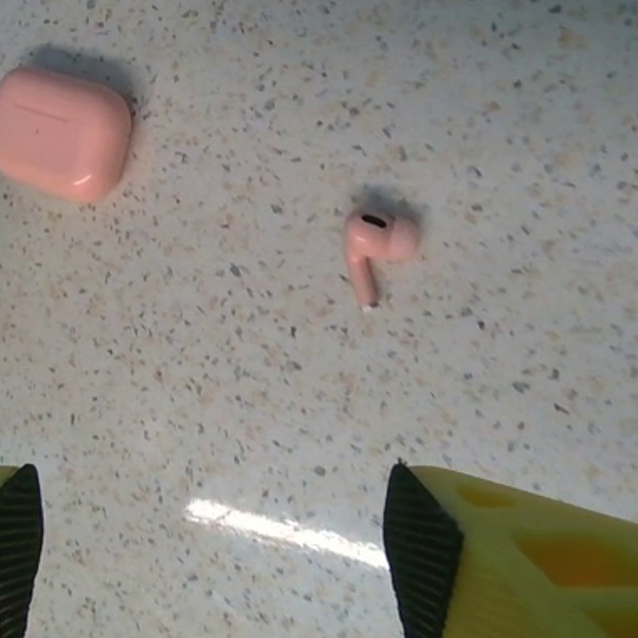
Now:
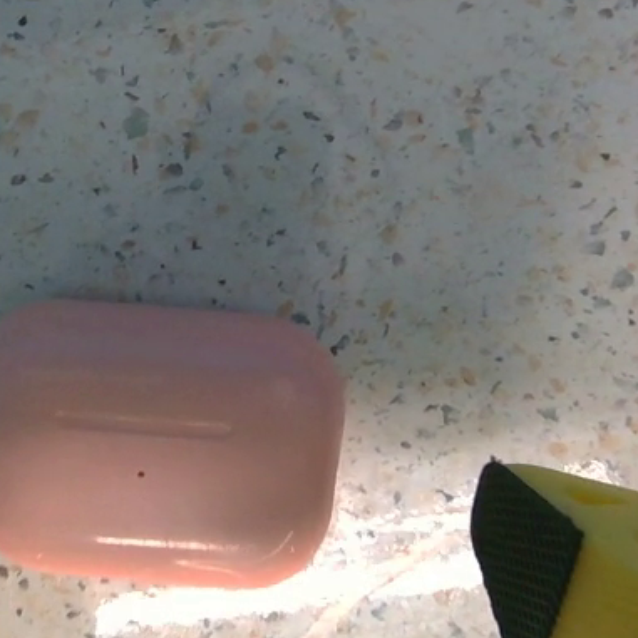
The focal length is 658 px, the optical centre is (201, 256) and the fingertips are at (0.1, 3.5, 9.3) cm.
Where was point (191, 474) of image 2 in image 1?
[52, 134]
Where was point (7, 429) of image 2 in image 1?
[2, 105]
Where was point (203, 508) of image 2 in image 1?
[54, 150]
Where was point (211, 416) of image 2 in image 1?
[62, 111]
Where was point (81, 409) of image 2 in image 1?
[23, 100]
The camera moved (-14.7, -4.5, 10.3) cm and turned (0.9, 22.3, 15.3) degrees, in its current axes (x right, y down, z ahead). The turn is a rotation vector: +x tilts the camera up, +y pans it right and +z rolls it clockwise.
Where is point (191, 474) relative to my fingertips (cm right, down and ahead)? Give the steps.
Same point in image 1: (52, 134)
Lens distortion: small
Corrected for the turn = (52, 134) rotated by (-0.9, -22.3, -15.3) degrees = (-291, 212)
Shift in x = -291 - 191 = -482 px
Pixels from centre = -291 - 201 = -492 px
Depth = (focal length · move right - pixels from centre · move ahead) / shift = (658 · (-14.7) - (-492) · 10.3) / (-482) = (-9672.6 - (-5067.6)) / (-482) = -4605 / (-482) = 9.6 cm
Right of the camera = (x - centre x) · depth / focal length = (191 - 201) · 9.6 / 658 = -0.1 cm
Down from the camera = (y - centre y) · depth / focal length = (474 - 256) · 9.6 / 658 = 3.2 cm
Offset = (right, down, depth) - fingertips = (-0.1, 3.2, 9.6) - (0.1, 3.5, 9.3) = (-0.2, -0.3, 0.3) cm
Would closing now pinch that exact spot? yes
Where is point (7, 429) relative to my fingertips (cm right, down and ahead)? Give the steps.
Same point in image 1: (2, 105)
Lens distortion: small
Corrected for the turn = (2, 105) rotated by (-0.9, -22.3, -15.3) degrees = (-374, 192)
Shift in x = -374 - 7 = -381 px
Pixels from centre = -374 - 201 = -575 px
Depth = (focal length · move right - pixels from centre · move ahead) / shift = (658 · (-14.7) - (-575) · 10.3) / (-381) = (-9672.6 - (-5922.5)) / (-381) = -3750.1 / (-381) = 9.8 cm
Right of the camera = (x - centre x) · depth / focal length = (7 - 201) · 9.8 / 658 = -2.9 cm
Down from the camera = (y - centre y) · depth / focal length = (429 - 256) · 9.8 / 658 = 2.6 cm
Offset = (right, down, depth) - fingertips = (-2.9, 2.6, 9.8) - (0.1, 3.5, 9.3) = (-3.0, -0.9, 0.5) cm
Would closing now pinch that exact spot? maybe
